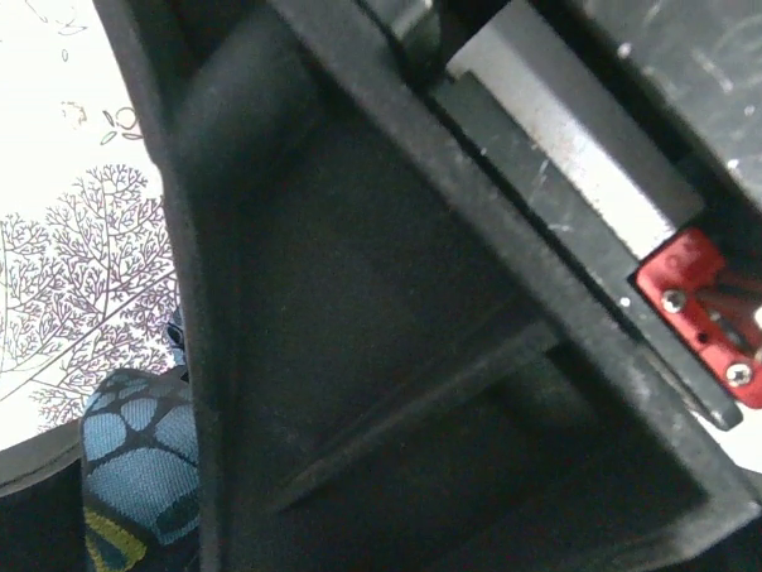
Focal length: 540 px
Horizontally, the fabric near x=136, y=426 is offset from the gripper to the left.
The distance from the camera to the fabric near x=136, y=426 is 105 millimeters.
